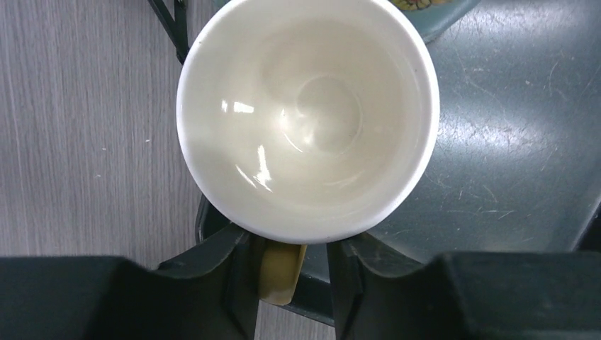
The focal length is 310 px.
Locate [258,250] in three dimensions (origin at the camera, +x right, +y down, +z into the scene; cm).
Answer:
(-1.6, 3.0, 11.6)

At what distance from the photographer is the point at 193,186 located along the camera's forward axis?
21.2cm

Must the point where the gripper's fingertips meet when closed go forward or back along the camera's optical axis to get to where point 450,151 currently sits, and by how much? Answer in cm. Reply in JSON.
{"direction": "forward", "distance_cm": 3.6}

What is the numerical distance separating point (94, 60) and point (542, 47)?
0.277 meters

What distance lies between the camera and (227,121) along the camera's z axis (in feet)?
0.395

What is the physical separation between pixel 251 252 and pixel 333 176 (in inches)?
1.83

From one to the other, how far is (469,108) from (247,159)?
13.7 cm

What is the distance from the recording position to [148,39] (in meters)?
0.198

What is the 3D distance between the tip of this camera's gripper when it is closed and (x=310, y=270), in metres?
0.081

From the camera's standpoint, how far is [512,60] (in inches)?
6.76

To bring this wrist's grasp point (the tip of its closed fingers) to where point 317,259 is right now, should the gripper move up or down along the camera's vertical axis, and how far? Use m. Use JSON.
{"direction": "down", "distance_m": 0.042}

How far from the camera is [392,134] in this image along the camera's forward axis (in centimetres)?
10.9

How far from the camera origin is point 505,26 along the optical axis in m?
0.169

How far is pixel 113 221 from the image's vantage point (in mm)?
226

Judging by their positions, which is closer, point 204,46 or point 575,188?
point 204,46

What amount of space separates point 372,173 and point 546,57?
142mm

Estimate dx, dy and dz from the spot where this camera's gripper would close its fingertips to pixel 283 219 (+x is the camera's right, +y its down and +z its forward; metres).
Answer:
(-0.003, -0.001, -0.041)

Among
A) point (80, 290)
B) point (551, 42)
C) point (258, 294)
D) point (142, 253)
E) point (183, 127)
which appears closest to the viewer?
point (80, 290)

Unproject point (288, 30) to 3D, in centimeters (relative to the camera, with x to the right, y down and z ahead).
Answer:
(-0.5, -5.4, 11.6)

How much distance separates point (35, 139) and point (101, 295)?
0.260m

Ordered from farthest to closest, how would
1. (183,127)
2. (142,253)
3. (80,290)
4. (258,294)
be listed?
(142,253) > (258,294) > (183,127) > (80,290)

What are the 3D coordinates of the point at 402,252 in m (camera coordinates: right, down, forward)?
(0.067, 0.053, 0.201)

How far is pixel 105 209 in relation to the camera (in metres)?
0.225

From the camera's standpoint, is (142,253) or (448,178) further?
(142,253)

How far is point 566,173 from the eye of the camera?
0.179 meters

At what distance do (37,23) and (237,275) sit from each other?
0.240 meters
